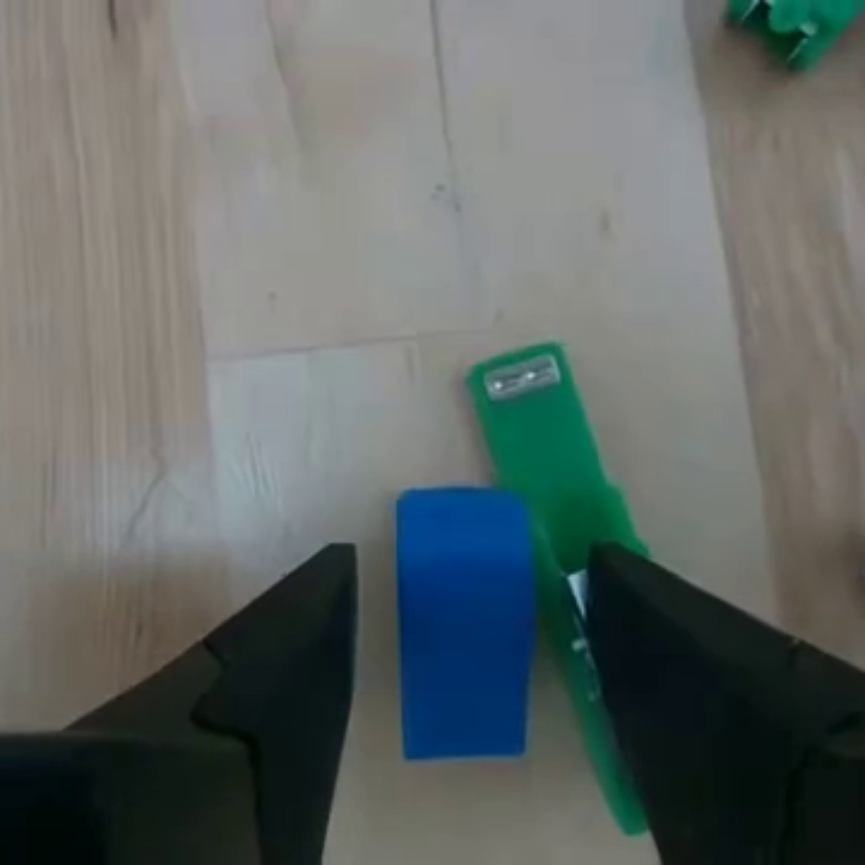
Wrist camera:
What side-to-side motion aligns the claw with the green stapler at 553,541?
Right: 0.013 m
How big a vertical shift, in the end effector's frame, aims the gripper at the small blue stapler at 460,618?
Down: 0.003 m
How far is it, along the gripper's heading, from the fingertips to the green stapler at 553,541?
0.012 m
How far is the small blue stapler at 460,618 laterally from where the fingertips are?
Left: 0.003 m
